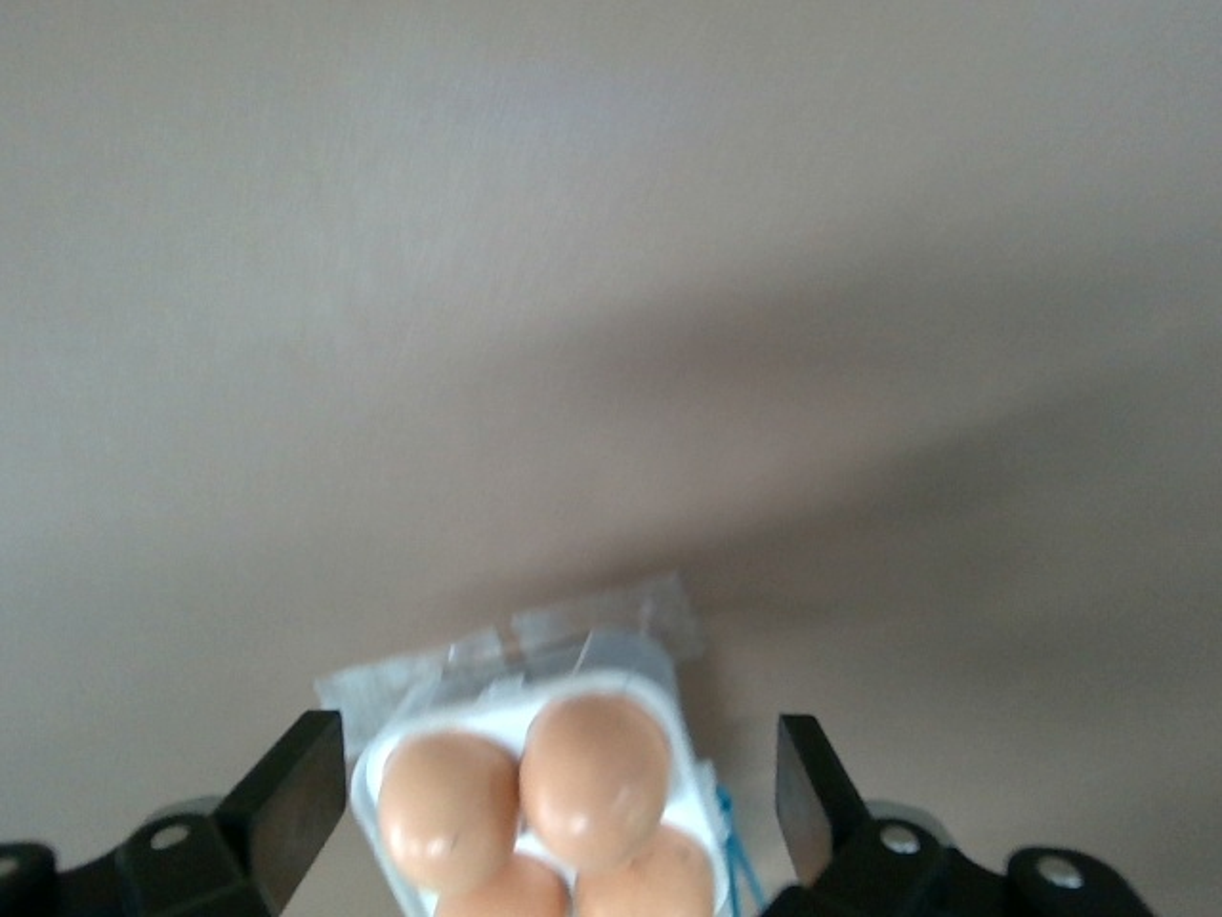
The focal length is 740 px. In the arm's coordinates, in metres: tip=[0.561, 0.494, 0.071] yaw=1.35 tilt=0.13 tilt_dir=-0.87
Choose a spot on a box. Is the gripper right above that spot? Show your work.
Box: pixel (501, 709)
Going straight down, the gripper lands at: (597, 599)
Offset right in the image ≈ -0.026 m
Offset up in the image ≈ -0.023 m
Image right, in the arm's axes = (cos(yaw), sin(yaw)) = (cos(1.35), sin(1.35)) = (0.219, 0.976)
Image up, in the arm's axes = (-sin(yaw), cos(yaw)) = (-0.976, 0.219)
Move = offset right × image right + offset up × image up = -0.026 × (0.219, 0.976) + (-0.023) × (-0.976, 0.219) = (0.017, -0.030) m
Goal = tip + move = (0.561, 0.494) + (0.017, -0.030) = (0.578, 0.464) m
Length of the move = √(0.017² + (-0.030)²) = 0.034 m
Lined up (within 0.02 m)? 0.034 ≥ 0.02, so no
